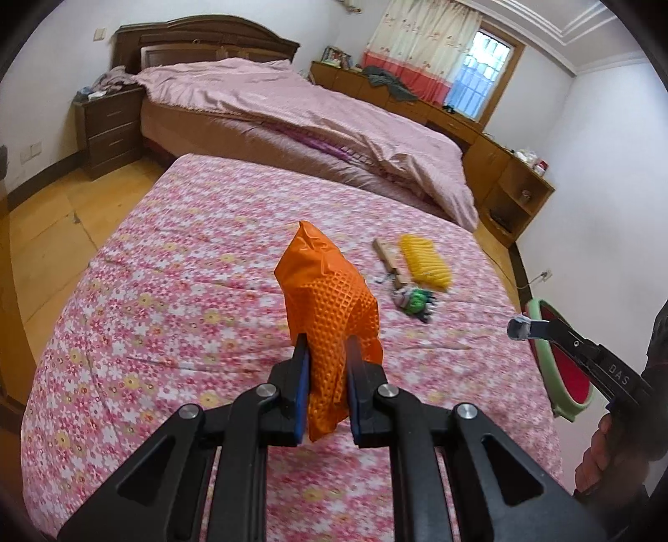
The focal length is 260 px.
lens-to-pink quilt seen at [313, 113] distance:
87 centimeters
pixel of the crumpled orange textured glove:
[330, 292]
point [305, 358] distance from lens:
10 centimeters
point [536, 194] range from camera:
183 centimeters
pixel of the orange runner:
not in frame
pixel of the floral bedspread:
[167, 292]
